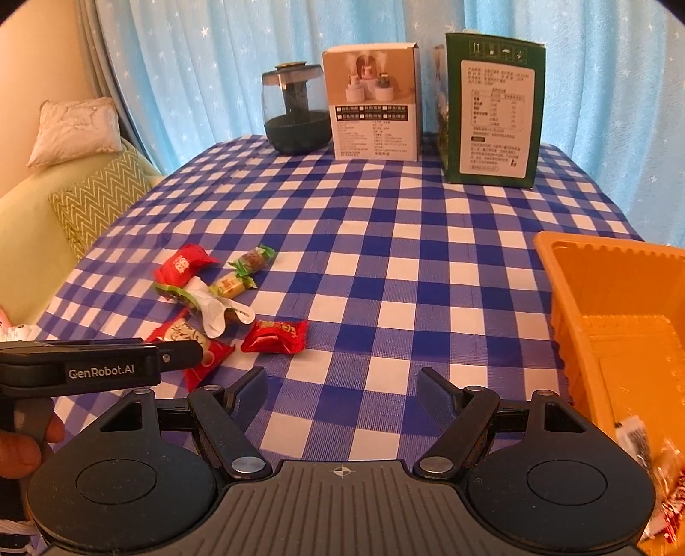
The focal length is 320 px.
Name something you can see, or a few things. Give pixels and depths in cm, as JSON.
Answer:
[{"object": "checked tablecloth", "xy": [385, 240], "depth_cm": 31.5}, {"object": "orange plastic tray", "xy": [557, 274], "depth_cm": 17.1}, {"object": "small red candy", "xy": [276, 336], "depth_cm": 22.7}]

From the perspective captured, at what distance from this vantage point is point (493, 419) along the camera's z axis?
77 millimetres

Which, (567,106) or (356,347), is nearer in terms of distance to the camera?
(356,347)

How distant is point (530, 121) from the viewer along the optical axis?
0.992 feet

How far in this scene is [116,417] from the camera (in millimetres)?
65

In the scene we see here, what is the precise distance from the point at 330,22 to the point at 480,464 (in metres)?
0.843

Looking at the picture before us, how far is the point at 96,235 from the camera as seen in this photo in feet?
2.971

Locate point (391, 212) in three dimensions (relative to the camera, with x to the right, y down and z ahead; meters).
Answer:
(0.057, -0.094, 0.349)

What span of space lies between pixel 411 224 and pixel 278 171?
0.262 metres

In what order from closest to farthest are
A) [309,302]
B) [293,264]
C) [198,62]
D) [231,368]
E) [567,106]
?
[231,368] < [309,302] < [293,264] < [567,106] < [198,62]

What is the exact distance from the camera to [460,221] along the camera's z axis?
0.324m

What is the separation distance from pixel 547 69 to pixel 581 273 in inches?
20.73

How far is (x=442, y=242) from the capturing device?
304 mm

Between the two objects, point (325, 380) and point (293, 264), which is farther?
point (293, 264)

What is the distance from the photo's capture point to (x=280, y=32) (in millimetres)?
611

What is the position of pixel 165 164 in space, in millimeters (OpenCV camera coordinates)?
(-791, -595, 1202)

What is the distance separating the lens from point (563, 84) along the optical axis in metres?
0.418

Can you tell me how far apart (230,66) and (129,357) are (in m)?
0.972
